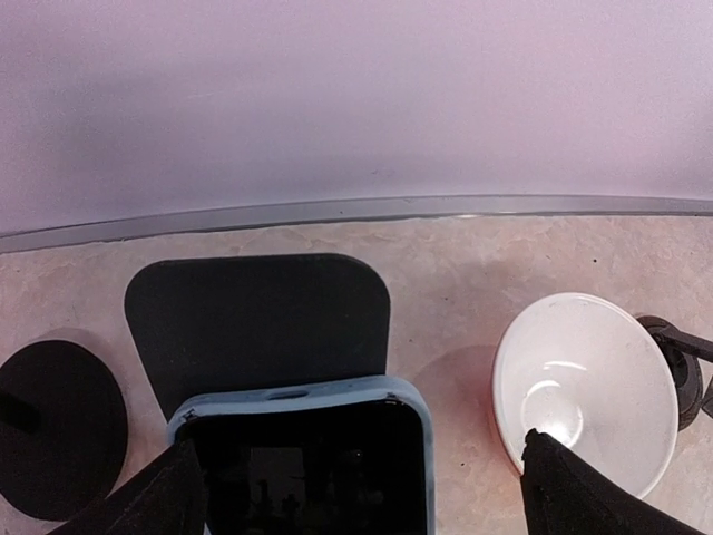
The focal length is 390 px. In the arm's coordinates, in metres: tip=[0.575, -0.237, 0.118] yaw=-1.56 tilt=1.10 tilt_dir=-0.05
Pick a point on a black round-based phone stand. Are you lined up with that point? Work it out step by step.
Black round-based phone stand: pixel (62, 411)
Where the gripper would land, going straight down: (361, 464)
Offset right in the picture ≈ -0.157 m
Offset up in the picture ≈ 0.023 m
Picture right, in the arm's axes = (cos(yaw), sin(yaw)) = (cos(-1.56), sin(-1.56)) = (0.011, -1.000)
Picture up, in the arm's axes = (-sin(yaw), cos(yaw)) = (1.000, 0.011)
Move = offset right × picture right + offset up × picture up = -0.157 × (0.011, -1.000) + 0.023 × (1.000, 0.011) = (0.021, 0.157) m
Target = tip + move = (0.575, -0.237) + (0.021, 0.157) = (0.596, -0.080) m
Distance to move = √(0.021² + 0.157²) = 0.158 m
Lined up (within 0.02 m)? 0.158 ≥ 0.02, so no
